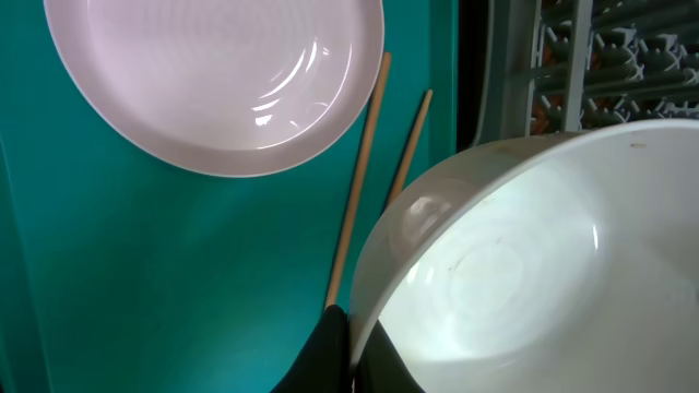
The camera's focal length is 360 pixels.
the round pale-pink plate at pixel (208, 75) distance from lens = 0.222 m
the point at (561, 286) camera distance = 0.124 m
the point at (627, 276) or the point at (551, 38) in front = The point at (627, 276)
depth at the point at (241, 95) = 0.230 m
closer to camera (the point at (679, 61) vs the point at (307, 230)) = The point at (307, 230)
